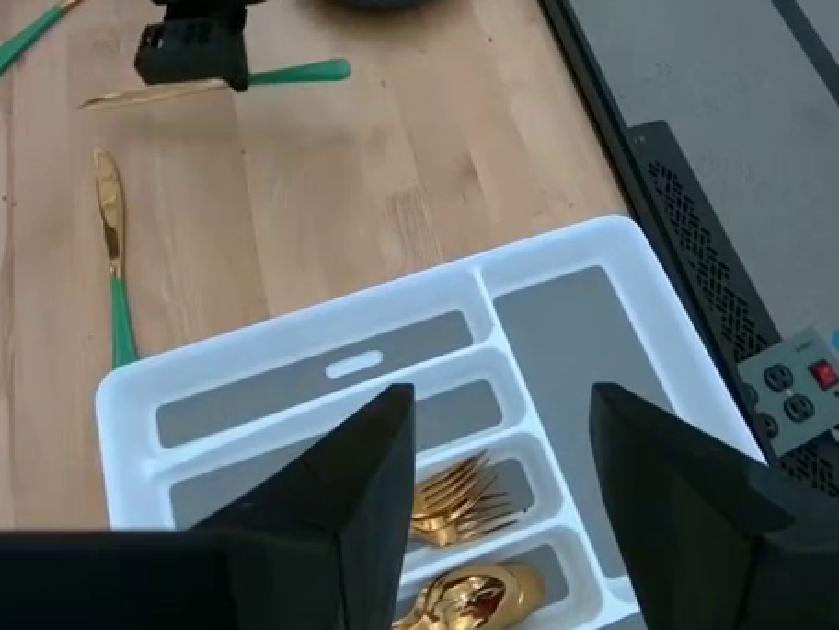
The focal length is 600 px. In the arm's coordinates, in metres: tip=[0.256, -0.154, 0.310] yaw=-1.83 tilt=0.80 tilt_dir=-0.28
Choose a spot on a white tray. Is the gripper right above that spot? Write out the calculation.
White tray: pixel (236, 396)
Going straight down, the gripper lands at: (452, 536)
Offset right in the image: about -0.154 m
Offset up in the image: about 0.092 m
Image right, in the arm's axes = (cos(yaw), sin(yaw)) = (cos(-1.83), sin(-1.83)) = (-0.256, -0.967)
Image up, in the arm's axes = (-sin(yaw), cos(yaw)) = (0.967, -0.256)
Move = offset right * image right + offset up * image up = -0.154 * (-0.256, -0.967) + 0.092 * (0.967, -0.256) = (0.128, 0.125) m
Target = tip + move = (0.256, -0.154) + (0.128, 0.125) = (0.384, -0.029) m
Distance to move = sqrt(0.128^2 + 0.125^2) = 0.179 m
Lined up (within 0.02 m)? 0.179 >= 0.02, so no
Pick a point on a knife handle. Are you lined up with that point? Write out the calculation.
Knife handle: pixel (122, 319)
Going straight down, the gripper lands at: (452, 536)
Offset right in the image: about -0.248 m
Offset up in the image: about 0.151 m
Image right, in the arm's axes = (cos(yaw), sin(yaw)) = (cos(-1.83), sin(-1.83)) = (-0.256, -0.967)
Image up, in the arm's axes = (-sin(yaw), cos(yaw)) = (0.967, -0.256)
Move = offset right * image right + offset up * image up = -0.248 * (-0.256, -0.967) + 0.151 * (0.967, -0.256) = (0.210, 0.201) m
Target = tip + move = (0.256, -0.154) + (0.210, 0.201) = (0.466, 0.047) m
Distance to move = sqrt(0.210^2 + 0.201^2) = 0.291 m
Lined up (within 0.02 m)? 0.291 >= 0.02, so no
